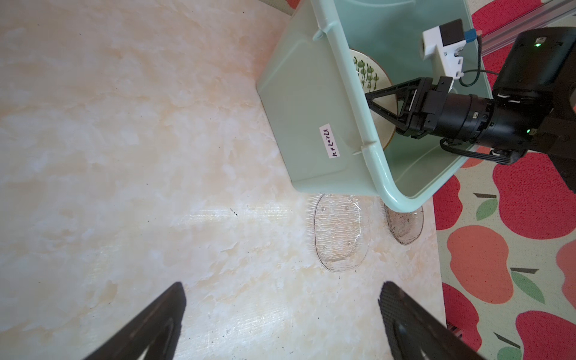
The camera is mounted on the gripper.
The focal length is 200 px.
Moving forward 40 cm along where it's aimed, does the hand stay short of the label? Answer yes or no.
no

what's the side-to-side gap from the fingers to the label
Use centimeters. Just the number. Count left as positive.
-5.7

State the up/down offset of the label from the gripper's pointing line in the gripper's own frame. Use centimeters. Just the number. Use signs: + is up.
+1.7

